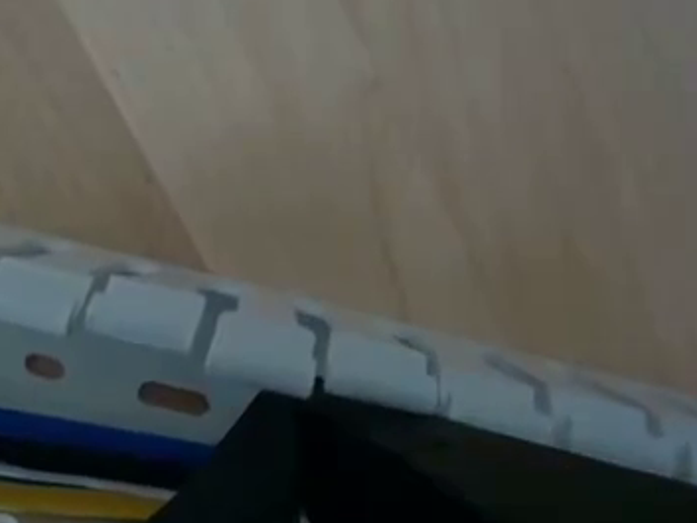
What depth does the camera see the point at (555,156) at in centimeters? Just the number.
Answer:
12.2
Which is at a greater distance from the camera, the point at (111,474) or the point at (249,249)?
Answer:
point at (249,249)
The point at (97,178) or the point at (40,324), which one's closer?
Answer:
point at (40,324)
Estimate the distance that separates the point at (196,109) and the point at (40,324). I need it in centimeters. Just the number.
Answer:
4.8
